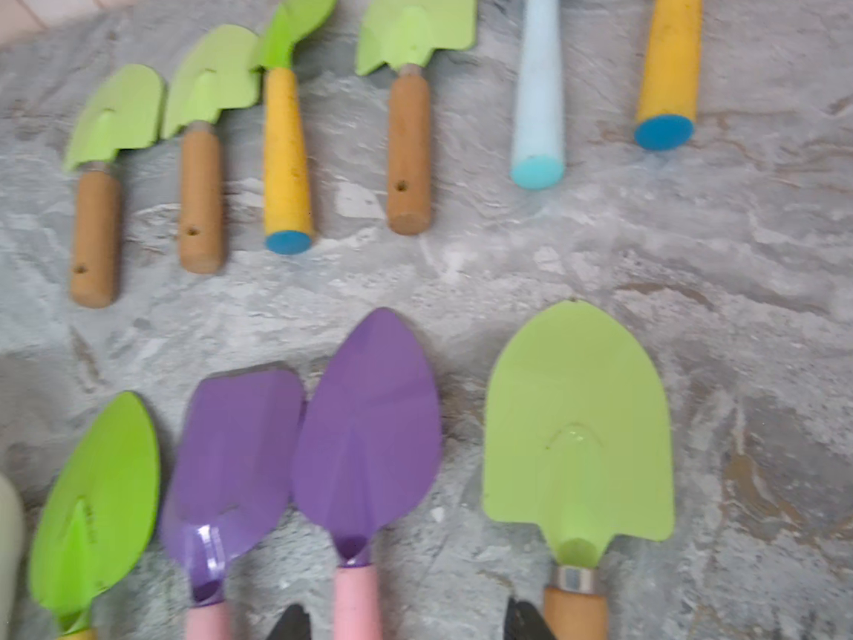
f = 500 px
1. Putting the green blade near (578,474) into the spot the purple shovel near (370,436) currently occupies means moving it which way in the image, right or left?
Left.
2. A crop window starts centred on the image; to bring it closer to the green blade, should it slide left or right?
Right.
